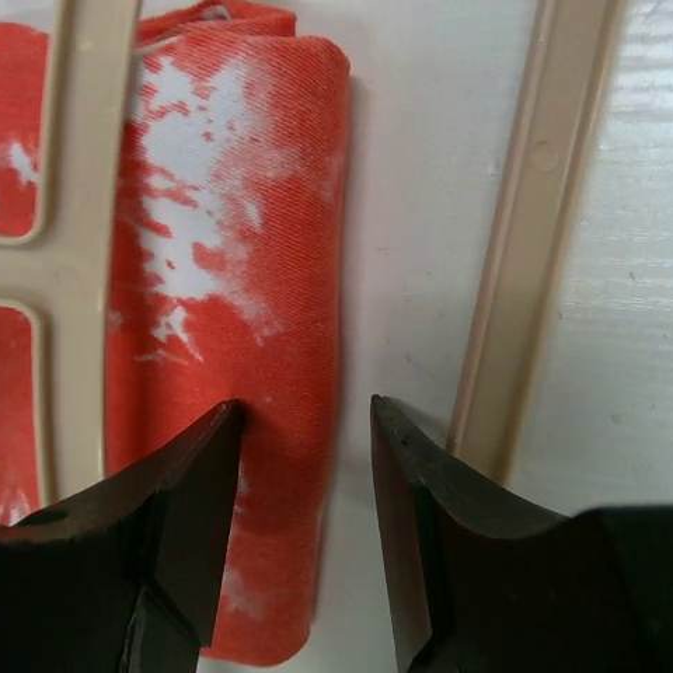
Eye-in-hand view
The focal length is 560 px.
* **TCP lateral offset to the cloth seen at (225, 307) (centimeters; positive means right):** -1.8
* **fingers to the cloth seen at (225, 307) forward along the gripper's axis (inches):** 0.4
